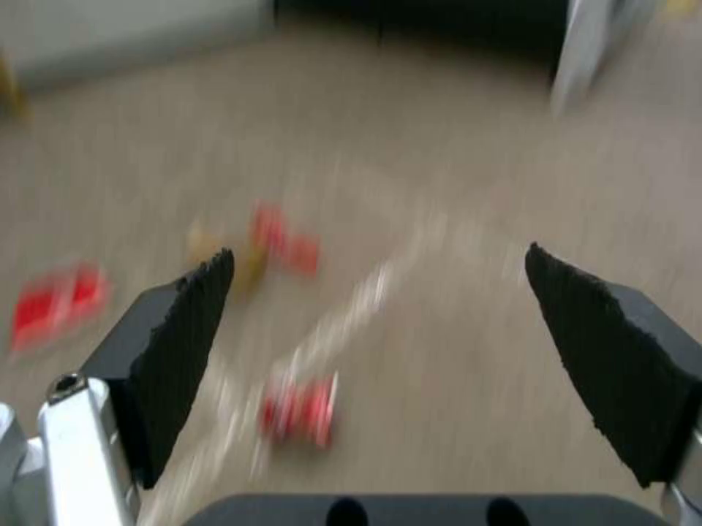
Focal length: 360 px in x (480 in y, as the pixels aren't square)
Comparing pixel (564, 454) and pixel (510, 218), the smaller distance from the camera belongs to pixel (564, 454).
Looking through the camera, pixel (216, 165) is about 0.993 metres away.
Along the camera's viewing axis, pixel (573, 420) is 0.523 metres out.
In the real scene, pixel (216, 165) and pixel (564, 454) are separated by 0.935 metres, point to point.
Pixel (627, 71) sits 1.209 metres from the camera.
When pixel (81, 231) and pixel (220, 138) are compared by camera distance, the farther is pixel (220, 138).
